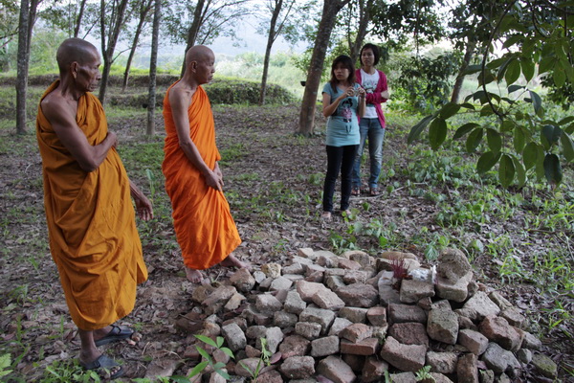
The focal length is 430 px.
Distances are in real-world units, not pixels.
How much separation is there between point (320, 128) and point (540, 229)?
5.14 metres

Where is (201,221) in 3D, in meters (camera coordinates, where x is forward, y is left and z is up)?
(3.24, 0.65, -0.23)

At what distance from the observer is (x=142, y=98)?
15328 mm

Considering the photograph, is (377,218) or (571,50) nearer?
(571,50)

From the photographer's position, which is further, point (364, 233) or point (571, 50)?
point (364, 233)

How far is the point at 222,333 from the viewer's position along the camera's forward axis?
2645 mm

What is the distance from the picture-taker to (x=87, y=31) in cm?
1546

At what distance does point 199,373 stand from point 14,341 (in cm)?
124

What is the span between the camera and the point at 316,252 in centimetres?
383

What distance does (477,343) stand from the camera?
2.41 meters

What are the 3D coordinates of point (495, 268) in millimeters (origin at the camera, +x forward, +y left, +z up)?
(3766, -1837, -680)

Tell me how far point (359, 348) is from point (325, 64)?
12975 millimetres

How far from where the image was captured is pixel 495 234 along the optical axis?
4.41m

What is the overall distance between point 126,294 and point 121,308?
0.28ft

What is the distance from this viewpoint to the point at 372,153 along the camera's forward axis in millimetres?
5145

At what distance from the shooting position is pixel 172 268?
3645mm

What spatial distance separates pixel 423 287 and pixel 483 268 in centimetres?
134

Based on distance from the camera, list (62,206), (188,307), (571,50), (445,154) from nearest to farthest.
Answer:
(571,50) → (62,206) → (188,307) → (445,154)

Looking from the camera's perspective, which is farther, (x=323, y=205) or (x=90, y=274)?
(x=323, y=205)

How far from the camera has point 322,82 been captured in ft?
68.3

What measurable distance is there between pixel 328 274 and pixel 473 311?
99cm

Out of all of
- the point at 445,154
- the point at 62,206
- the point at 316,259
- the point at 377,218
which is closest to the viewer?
the point at 62,206

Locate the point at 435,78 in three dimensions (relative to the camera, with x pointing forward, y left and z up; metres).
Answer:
(4.60, -1.60, 1.21)
